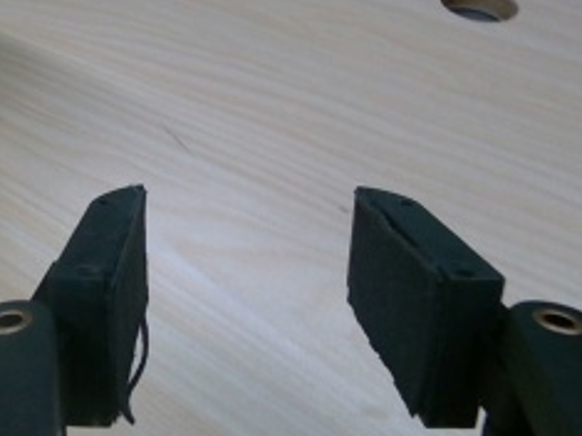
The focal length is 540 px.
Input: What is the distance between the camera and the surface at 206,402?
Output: 18.8 cm
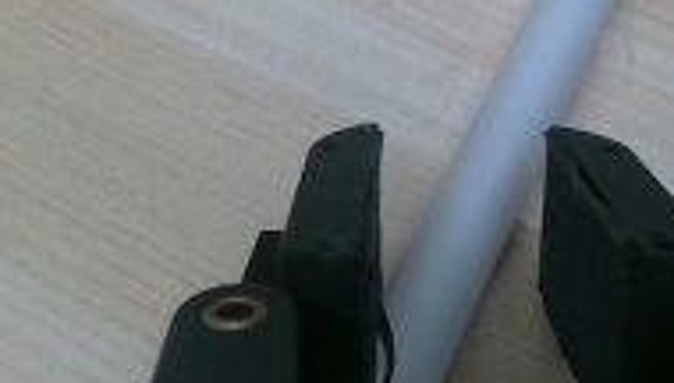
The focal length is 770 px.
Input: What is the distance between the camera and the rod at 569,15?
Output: 12.0 cm
